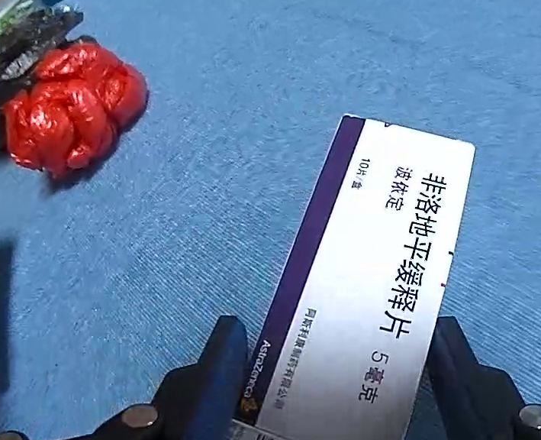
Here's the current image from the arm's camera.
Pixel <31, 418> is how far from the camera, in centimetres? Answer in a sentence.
It's 16.9 cm away.
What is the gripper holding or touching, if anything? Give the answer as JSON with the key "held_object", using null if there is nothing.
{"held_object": "medicine box"}
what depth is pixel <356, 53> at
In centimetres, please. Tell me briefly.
Maybe 21.2 cm.
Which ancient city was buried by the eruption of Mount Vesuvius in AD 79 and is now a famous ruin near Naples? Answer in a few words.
Pompeii
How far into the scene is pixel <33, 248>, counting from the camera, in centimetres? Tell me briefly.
Around 22.3 cm.
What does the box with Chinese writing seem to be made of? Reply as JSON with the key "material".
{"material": "cardboard"}
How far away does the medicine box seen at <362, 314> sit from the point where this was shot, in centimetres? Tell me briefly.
Roughly 10.6 cm.
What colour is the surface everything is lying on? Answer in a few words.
Blue
